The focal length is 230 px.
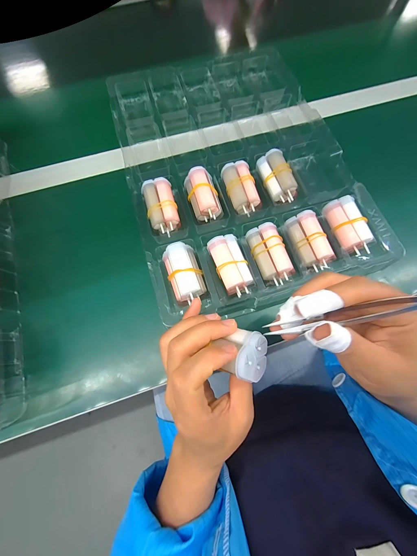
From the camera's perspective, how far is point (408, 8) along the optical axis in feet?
4.553

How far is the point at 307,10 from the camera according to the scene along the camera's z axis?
1276mm

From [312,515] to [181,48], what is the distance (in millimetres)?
1830

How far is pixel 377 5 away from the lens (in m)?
1.112

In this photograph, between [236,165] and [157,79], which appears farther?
[157,79]

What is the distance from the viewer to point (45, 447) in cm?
76.8

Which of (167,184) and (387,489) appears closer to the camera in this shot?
(387,489)

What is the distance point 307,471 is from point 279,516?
0.125 ft

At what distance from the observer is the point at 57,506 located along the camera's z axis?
720 millimetres

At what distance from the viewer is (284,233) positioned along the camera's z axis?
11.11 inches

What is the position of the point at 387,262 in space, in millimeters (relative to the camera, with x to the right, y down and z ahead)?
(198, -17, 259)

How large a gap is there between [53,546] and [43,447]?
0.859 ft

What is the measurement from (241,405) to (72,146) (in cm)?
250.4

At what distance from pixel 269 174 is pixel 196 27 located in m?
1.489

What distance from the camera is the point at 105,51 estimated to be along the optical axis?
3.998ft

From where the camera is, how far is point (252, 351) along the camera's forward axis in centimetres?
16.7

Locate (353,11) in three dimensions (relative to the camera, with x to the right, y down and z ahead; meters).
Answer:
(0.737, -1.358, 1.190)

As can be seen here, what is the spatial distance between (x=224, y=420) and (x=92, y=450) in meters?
0.878

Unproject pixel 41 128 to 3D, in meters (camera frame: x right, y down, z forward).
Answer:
(-1.351, -1.206, 1.888)

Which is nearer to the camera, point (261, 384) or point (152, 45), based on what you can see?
point (261, 384)

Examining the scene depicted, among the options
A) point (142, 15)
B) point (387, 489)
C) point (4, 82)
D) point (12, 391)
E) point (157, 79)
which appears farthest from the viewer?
point (4, 82)

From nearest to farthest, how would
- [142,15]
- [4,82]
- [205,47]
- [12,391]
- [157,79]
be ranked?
[12,391] → [157,79] → [142,15] → [205,47] → [4,82]

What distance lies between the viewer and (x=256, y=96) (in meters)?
0.359
